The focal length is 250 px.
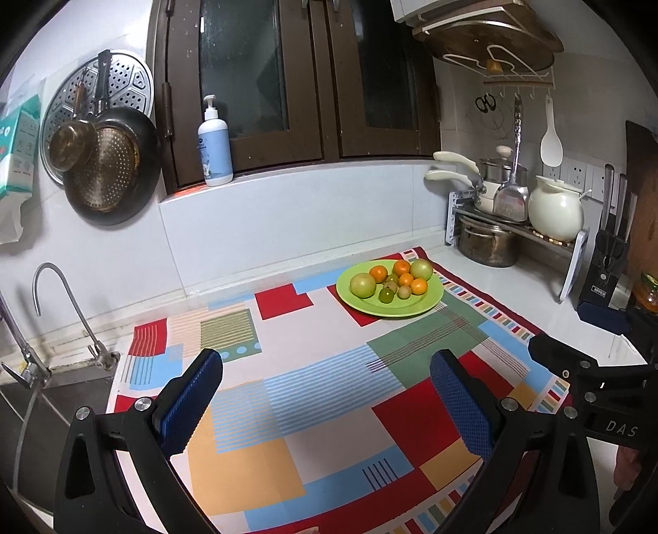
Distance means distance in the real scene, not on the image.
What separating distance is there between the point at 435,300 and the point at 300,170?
1.234ft

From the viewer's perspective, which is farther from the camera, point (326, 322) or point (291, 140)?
point (291, 140)

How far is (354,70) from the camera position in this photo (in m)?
0.47

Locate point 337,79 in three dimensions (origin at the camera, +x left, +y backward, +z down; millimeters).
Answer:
(-27, -466, -477)

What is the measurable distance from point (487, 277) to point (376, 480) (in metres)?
0.53

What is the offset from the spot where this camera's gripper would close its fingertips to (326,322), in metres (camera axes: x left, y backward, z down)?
(-0.001, -0.316, 0.042)

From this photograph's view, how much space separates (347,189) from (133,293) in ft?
1.73

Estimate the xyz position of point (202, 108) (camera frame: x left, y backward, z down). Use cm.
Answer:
(25.8, -39.4, -35.7)

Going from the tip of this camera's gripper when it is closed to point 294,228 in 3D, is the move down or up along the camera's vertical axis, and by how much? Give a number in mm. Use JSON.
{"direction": "up", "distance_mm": 143}

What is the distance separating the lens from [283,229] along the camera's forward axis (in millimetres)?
518

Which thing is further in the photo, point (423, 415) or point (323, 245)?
point (323, 245)

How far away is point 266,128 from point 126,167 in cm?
30.7

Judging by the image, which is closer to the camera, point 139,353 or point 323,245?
point 139,353

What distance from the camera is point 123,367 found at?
332mm

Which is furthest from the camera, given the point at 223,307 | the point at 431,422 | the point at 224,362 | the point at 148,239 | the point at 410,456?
the point at 223,307

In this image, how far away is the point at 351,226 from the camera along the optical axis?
0.58 metres

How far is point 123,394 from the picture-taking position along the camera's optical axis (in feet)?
0.91

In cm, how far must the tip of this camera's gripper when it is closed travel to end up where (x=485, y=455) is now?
9.5

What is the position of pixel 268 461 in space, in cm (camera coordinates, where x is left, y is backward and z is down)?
(6.5, -22.4, 20.5)

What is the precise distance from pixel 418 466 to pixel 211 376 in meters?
0.24

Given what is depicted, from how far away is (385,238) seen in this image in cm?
63.4

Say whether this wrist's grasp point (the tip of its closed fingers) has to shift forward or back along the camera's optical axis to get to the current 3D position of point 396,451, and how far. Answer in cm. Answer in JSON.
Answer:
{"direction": "forward", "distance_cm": 9.5}

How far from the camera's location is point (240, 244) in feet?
1.62

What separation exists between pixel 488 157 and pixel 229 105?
720 millimetres

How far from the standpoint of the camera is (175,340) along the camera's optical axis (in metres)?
0.42

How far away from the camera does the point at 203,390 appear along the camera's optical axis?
0.09m

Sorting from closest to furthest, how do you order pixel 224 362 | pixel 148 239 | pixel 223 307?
1. pixel 224 362
2. pixel 148 239
3. pixel 223 307
